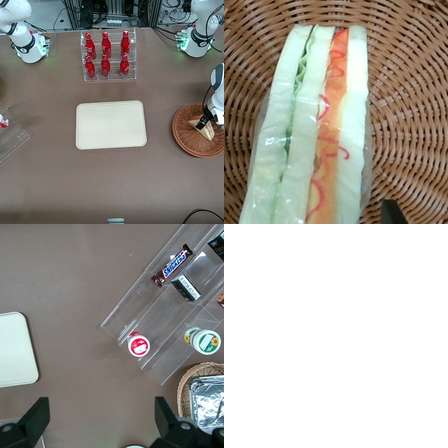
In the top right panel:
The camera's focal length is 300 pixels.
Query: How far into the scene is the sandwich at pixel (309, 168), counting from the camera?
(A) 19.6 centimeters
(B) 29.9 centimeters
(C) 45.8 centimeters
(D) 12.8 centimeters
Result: (D)
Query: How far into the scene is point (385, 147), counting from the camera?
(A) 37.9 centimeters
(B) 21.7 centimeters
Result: (B)
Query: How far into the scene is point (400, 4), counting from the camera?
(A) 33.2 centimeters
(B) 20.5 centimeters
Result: (B)
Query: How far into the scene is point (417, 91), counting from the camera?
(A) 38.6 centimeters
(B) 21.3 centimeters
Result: (B)
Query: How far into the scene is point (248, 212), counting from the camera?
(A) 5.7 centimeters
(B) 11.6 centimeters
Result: (B)
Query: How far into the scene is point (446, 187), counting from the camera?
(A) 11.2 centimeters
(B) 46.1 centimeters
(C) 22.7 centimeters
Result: (C)
